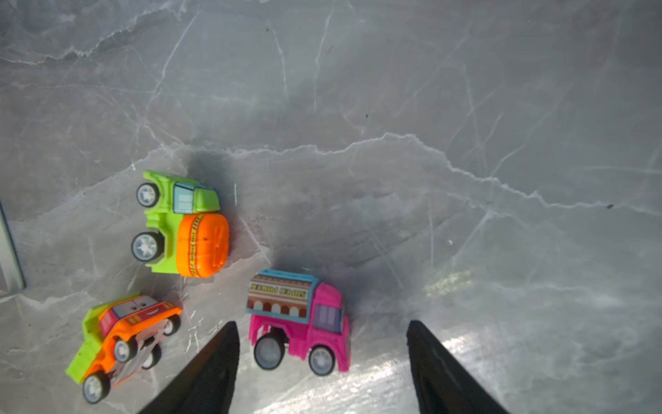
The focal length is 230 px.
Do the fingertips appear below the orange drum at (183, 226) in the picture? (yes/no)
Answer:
Yes.
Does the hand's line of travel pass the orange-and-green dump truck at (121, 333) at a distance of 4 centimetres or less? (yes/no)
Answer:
No.
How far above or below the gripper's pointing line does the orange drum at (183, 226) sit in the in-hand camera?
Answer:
Looks like 2.7 centimetres up.
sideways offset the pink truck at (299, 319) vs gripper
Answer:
Just about 0.9 centimetres to the left.
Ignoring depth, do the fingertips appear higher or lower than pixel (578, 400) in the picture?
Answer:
The fingertips are higher in the picture.
